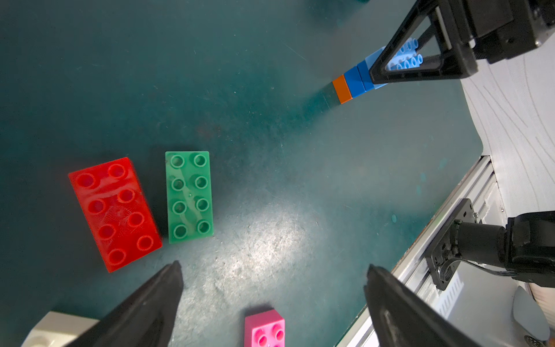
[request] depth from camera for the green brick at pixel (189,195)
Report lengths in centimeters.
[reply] 14.5cm.
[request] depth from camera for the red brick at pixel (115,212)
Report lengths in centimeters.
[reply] 12.5cm.
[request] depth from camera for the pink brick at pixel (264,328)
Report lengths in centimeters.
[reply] 16.1cm.
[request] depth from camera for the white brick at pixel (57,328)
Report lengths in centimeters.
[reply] 11.2cm.
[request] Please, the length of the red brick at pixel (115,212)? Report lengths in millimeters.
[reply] 62mm.
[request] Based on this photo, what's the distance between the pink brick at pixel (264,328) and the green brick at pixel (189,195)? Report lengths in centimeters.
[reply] 12.1cm.
